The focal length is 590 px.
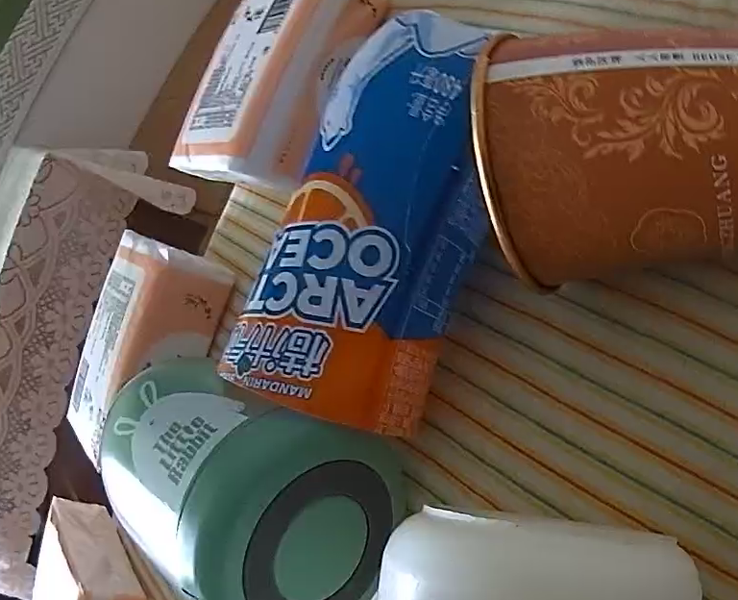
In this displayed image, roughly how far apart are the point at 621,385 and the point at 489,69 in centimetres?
9.1

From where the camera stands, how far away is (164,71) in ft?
4.89

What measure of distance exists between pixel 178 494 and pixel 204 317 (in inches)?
5.71

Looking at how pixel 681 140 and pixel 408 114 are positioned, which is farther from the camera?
pixel 408 114

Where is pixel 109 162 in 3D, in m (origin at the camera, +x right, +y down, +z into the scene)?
(-0.401, -0.224, 0.829)

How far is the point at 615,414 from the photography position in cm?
14.9

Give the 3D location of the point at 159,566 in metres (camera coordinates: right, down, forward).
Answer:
(-0.069, 0.076, 0.161)

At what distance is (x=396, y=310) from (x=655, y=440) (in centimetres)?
7.8

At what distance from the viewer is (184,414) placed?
0.549 feet

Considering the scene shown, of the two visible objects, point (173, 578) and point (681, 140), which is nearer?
point (681, 140)

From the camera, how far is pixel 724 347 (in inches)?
5.31

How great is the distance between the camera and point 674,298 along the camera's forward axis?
14.9cm

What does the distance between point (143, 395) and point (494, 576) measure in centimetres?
14.0

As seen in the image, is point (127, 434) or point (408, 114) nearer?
point (408, 114)

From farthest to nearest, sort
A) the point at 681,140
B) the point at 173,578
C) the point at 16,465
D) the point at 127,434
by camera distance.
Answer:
the point at 16,465 > the point at 127,434 > the point at 173,578 > the point at 681,140

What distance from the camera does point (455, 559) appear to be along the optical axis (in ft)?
0.31

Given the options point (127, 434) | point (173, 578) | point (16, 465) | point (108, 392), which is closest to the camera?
point (173, 578)

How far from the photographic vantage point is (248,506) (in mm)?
140

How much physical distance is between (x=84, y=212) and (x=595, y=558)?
0.90 metres

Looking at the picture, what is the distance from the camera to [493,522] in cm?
9.9

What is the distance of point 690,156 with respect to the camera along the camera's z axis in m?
0.10

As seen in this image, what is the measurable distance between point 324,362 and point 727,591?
0.393 feet

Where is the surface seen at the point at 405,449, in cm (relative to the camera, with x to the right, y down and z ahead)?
(1.2, 5.0, 19.3)
